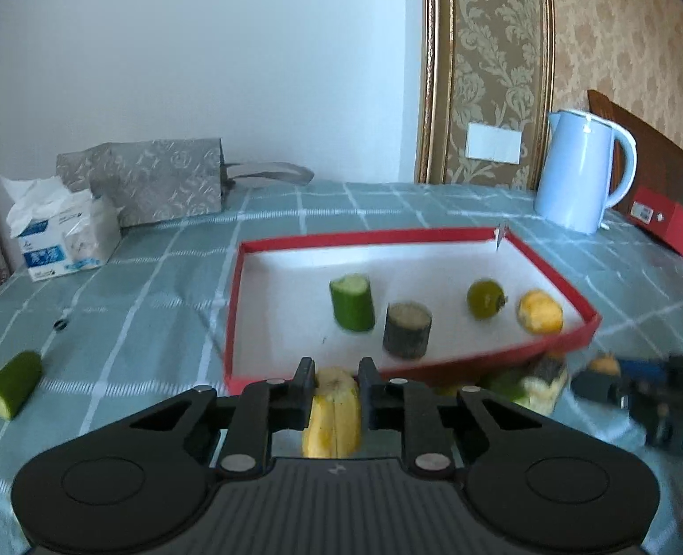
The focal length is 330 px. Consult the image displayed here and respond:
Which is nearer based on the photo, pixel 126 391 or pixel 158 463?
pixel 158 463

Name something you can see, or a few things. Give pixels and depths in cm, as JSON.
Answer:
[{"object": "tissue pack", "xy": [60, 235], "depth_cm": 29.9}, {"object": "green cucumber chunk", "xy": [353, 302], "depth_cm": 25.2}, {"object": "green round fruit", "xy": [486, 299], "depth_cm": 27.4}, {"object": "grey patterned bag", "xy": [158, 179], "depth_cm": 43.4}, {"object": "red tray", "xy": [464, 368], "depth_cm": 20.3}, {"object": "pale blue kettle", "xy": [579, 170], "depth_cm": 48.3}]

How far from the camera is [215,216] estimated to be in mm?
475

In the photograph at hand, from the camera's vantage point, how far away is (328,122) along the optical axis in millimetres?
724

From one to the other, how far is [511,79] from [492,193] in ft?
1.11

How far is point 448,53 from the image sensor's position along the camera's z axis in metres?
0.59

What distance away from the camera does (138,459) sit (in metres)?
0.05

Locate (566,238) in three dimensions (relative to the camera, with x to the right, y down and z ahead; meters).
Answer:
(0.395, -0.071, 0.483)

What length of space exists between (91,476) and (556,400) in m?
0.24

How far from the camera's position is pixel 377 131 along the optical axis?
29.89 inches

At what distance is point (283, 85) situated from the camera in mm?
660

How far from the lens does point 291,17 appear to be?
1.891 feet

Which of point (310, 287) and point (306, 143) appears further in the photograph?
point (306, 143)

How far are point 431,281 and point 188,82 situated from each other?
686 millimetres

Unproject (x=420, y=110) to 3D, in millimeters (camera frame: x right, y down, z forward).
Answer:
(178, -375, 662)

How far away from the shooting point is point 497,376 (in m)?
0.20

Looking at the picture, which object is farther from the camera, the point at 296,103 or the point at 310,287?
the point at 296,103

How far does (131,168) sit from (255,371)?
1.290ft
